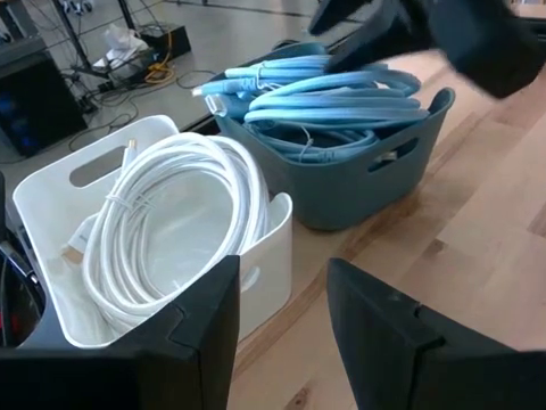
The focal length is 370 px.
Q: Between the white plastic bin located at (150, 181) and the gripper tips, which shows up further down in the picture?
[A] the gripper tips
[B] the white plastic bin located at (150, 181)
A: [A] the gripper tips
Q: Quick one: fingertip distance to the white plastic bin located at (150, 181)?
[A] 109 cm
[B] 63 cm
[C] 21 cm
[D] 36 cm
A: [C] 21 cm
